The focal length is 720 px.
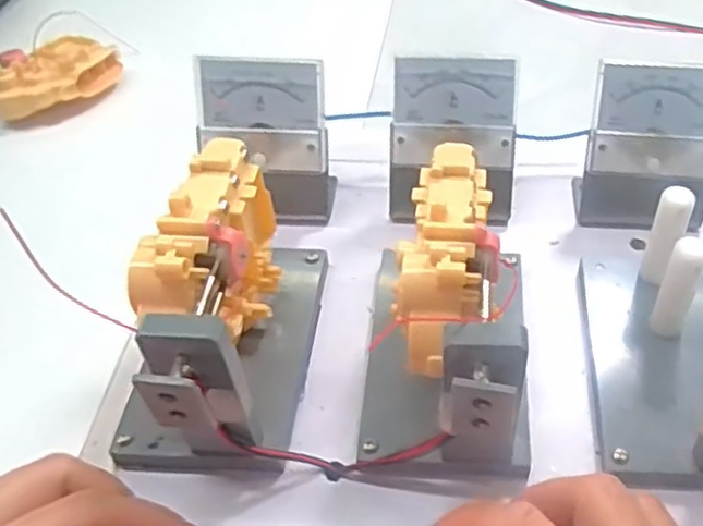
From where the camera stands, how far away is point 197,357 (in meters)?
0.239

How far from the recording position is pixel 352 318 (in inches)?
13.85

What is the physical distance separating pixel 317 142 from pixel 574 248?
0.142 metres

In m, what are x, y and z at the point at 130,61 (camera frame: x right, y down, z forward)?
(-0.176, -0.162, 0.631)

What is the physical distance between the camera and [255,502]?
0.928 feet

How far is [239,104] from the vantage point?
37.7cm

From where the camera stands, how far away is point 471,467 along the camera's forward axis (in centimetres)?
27.6

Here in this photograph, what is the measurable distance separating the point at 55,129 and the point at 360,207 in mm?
313

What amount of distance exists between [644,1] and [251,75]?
19.76 inches

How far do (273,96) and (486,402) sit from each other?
21.6 centimetres

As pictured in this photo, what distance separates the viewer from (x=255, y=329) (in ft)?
1.079

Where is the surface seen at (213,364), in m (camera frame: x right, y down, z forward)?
(-0.044, 0.034, 0.241)

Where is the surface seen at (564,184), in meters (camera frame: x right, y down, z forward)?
(0.124, -0.045, 0.408)

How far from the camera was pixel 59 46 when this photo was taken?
0.614 metres

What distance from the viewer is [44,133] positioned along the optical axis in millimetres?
600

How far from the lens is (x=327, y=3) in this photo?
71.5cm

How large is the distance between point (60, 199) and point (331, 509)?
0.407 metres

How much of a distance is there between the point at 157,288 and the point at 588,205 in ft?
0.732
